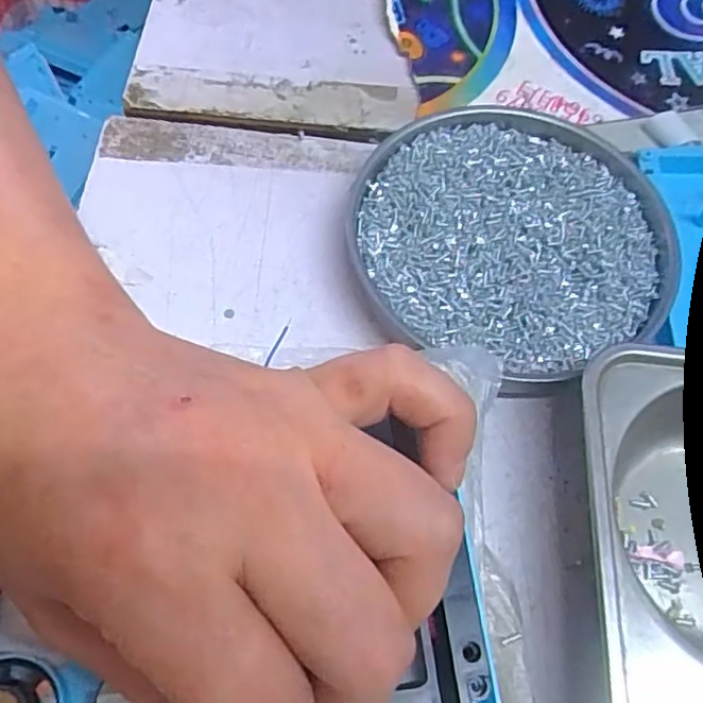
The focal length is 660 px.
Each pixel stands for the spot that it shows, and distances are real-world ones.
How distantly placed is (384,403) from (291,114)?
0.21m

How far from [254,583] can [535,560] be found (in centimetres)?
14.7

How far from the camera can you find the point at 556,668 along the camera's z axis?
222 millimetres

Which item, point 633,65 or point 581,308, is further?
point 633,65

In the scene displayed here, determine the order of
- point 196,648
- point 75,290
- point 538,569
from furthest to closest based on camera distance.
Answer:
point 538,569, point 75,290, point 196,648

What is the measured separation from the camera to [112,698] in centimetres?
17.5

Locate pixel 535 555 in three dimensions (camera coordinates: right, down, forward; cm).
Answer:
(6.7, 7.5, 24.0)

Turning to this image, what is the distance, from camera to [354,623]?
0.13 metres

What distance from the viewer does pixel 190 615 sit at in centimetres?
11.9

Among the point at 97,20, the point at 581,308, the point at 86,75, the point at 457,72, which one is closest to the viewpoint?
the point at 581,308

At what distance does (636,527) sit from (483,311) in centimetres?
10.1

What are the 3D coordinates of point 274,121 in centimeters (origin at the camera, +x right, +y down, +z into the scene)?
(-3.8, -11.3, 32.1)

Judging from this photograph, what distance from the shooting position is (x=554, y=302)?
276 mm

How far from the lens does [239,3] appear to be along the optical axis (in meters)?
0.36

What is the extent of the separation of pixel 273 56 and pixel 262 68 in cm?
1.1

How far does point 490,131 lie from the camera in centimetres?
30.7

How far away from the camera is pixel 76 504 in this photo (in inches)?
4.83

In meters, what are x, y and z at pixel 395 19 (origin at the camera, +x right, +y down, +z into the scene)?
(0.023, -0.174, 0.345)

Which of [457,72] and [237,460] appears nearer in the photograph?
[237,460]

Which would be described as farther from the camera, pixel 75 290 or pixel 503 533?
pixel 503 533

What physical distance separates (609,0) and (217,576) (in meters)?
0.38

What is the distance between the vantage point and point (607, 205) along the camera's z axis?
0.29 metres

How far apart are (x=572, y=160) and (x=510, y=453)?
0.14 m
